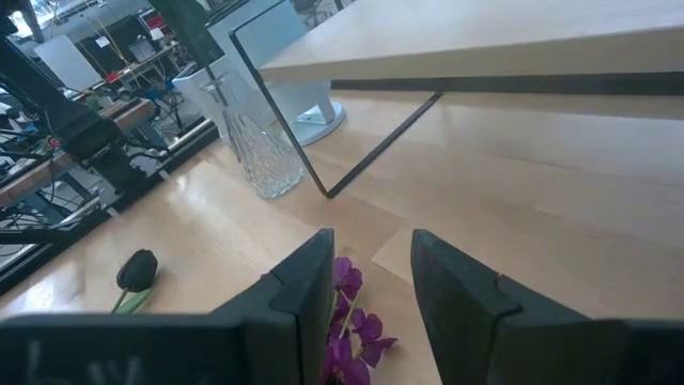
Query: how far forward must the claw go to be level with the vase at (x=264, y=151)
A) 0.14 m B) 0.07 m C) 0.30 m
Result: C
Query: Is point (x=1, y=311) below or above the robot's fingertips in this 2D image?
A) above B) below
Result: B
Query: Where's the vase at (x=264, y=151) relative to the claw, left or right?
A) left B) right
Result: A
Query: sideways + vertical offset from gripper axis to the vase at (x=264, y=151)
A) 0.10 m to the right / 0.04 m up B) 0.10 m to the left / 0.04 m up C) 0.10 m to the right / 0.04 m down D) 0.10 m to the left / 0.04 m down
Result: D
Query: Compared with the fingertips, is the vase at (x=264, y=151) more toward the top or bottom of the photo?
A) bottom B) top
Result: B
